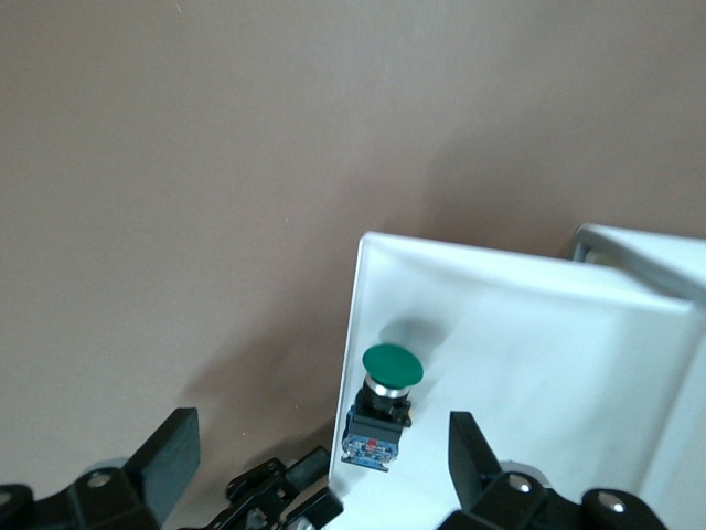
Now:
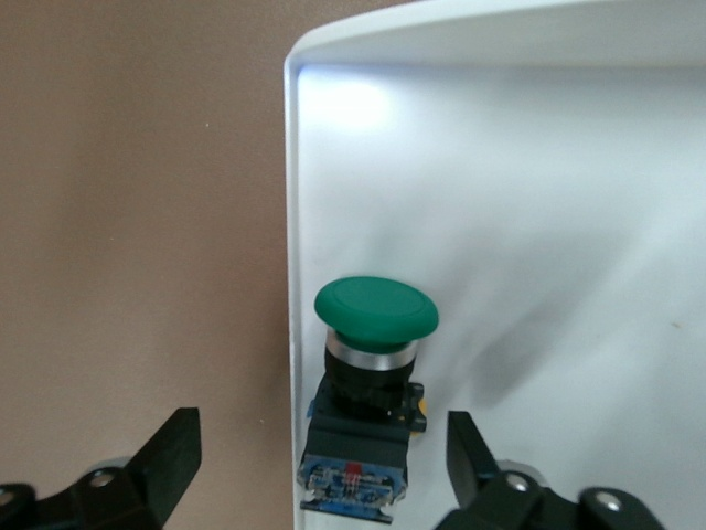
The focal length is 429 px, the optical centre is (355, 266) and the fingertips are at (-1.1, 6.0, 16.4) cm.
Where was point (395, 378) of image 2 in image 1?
[398, 401]
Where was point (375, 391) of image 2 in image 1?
[387, 406]
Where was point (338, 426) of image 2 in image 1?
[366, 421]
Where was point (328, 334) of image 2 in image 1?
[366, 374]
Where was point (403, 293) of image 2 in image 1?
[408, 360]
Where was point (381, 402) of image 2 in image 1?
[390, 412]
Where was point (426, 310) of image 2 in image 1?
[418, 371]
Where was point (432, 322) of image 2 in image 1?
[420, 377]
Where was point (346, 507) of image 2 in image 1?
[365, 462]
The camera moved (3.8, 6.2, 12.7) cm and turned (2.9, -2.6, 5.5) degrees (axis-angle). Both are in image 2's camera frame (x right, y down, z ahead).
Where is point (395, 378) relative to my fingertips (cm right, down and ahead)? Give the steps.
Match in image 1: (398, 401)
Lens distortion: small
With the camera's turn undone = (398, 401) rotated by (-2.9, 2.6, -5.5) degrees = (433, 420)
Shift in y = 420 - 378 = 42 px
Pixels from centre = 420 - 266 = 154 px
Depth = (focal length * move down - pixels from centre * move ahead) / shift = (429 * 6.2 - 154 * 12.7) / 42 = (2659.8 - 1955.8) / 42 = 704 / 42 = 16.8 cm
Right of the camera = (x - centre x) * depth / focal length = (395 - 355) * 16.8 / 429 = 1.6 cm
Down from the camera = (y - centre y) * depth / focal length = (378 - 266) * 16.8 / 429 = 4.4 cm
From the fingertips = (right, down, depth) - fingertips = (1.6, 4.4, 16.8) - (-1.1, 6.0, 16.4) = (2.7, -1.6, 0.4) cm
Is that point where the fingertips would close? maybe
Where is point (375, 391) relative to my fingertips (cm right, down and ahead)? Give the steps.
Match in image 1: (387, 406)
Lens distortion: small
With the camera's turn undone = (387, 406) rotated by (-2.9, 2.6, -5.5) degrees = (422, 426)
Shift in x = 422 - 375 = 47 px
Pixels from centre = 422 - 355 = 67 px
Depth = (focal length * move right - pixels from centre * move ahead) / shift = (429 * 3.8 - 67 * 12.7) / 47 = (1630.2 - 850.9) / 47 = 779.3 / 47 = 16.6 cm
Right of the camera = (x - centre x) * depth / focal length = (375 - 355) * 16.6 / 429 = 0.8 cm
Down from the camera = (y - centre y) * depth / focal length = (391 - 266) * 16.6 / 429 = 4.8 cm
From the fingertips = (right, down, depth) - fingertips = (0.8, 4.8, 16.6) - (-1.1, 6.0, 16.4) = (1.9, -1.2, 0.2) cm
Is that point where the fingertips would close? maybe
